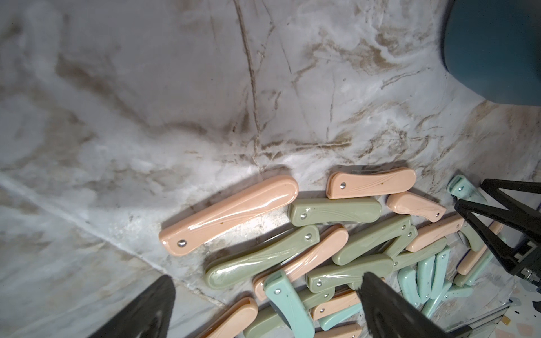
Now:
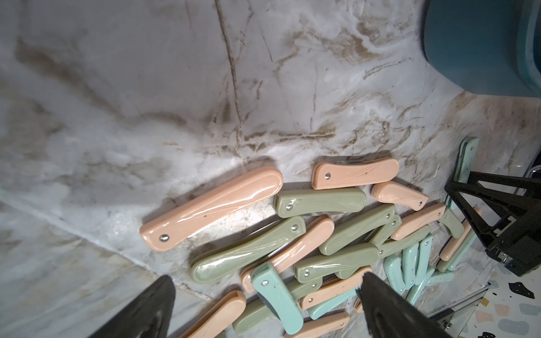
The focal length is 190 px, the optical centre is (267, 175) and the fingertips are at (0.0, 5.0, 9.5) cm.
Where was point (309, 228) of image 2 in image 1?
[323, 237]
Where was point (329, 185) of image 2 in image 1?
[344, 195]
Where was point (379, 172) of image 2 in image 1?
[395, 182]
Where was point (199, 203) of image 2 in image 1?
[216, 210]
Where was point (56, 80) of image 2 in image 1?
[90, 92]
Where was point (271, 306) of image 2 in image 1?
[282, 314]
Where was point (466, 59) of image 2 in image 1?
[490, 69]
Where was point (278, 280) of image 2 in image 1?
[290, 289]
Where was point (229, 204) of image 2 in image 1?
[245, 211]
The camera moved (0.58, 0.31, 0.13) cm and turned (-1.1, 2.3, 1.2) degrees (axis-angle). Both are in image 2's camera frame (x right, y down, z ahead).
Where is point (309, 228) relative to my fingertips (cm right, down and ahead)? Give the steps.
In image 1: (323, 237)
Lens distortion: small
With the camera's turn undone = (323, 237) rotated by (1.1, -2.3, -1.2) degrees = (316, 231)
Shift in x = 316 - 309 = 7 px, too small to triangulate
Estimated depth ≈ 17.5 cm
Right of the camera ≈ 3.9 cm
Down from the camera ≈ 4.6 cm
From the fingertips = (right, down, depth) - fingertips = (3.9, 4.6, 17.5) - (0.0, 5.0, 9.5) = (3.9, -0.4, 8.0) cm
Would closing now pinch that exact spot? no
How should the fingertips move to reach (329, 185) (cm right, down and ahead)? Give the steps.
In image 1: (344, 195)
Lens distortion: small
With the camera's turn undone = (344, 195) rotated by (1.1, -2.3, -1.2) degrees = (335, 190)
Shift in x = 335 - 329 = 6 px, too small to triangulate
Estimated depth ≈ 16.2 cm
Right of the camera = (x - centre x) · depth / focal length = (329 - 267) · 16.2 / 190 = 5.3 cm
Down from the camera = (y - centre y) · depth / focal length = (185 - 175) · 16.2 / 190 = 0.9 cm
From the fingertips = (right, down, depth) - fingertips = (5.3, 0.9, 16.2) - (0.0, 5.0, 9.5) = (5.3, -4.1, 6.7) cm
Would closing now pinch that exact spot? no
